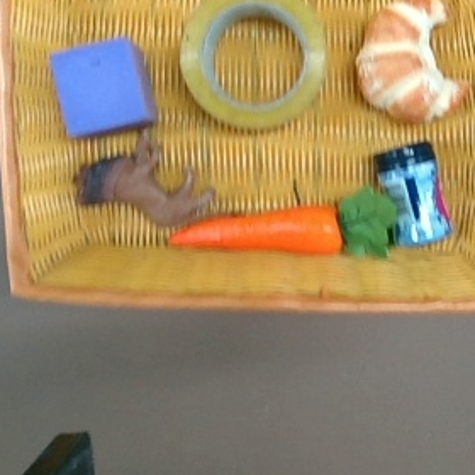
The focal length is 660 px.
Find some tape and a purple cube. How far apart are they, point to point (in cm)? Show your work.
Tape: pixel (243, 2), depth: about 49.5 cm
Purple cube: pixel (102, 78), depth: about 48.5 cm
Difference in the image plane: about 11.9 cm
Depth difference = 49.5 - 48.5 = 1.0 cm
Straight-line distance = sqrt(difference in the image plane^2 + depth difference^2) = sqrt(11.9^2 + 1.0^2) = 11.9 cm
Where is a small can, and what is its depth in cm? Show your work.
Pixel: (407, 177)
Edges: (402, 148), (425, 244)
Span in the image = sqrt((425 - 402)^2 + (244 - 148)^2) = 99 px
Actual span: about 7.6 cm
Depth = focal length * actual span / span in the image = 660 * 7.6 / 99 = 50.7 cm
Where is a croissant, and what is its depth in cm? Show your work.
Pixel: (401, 80)
Edges: (389, 6), (425, 121)
Span in the image = sqrt((425 - 389)^2 + (121 - 6)^2) = 121 px
Actual span: about 9.3 cm
Depth = focal length * actual span / span in the image = 660 * 9.3 / 121 = 50.7 cm
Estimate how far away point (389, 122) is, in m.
0.550
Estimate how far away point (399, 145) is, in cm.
55.1
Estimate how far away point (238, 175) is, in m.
0.552
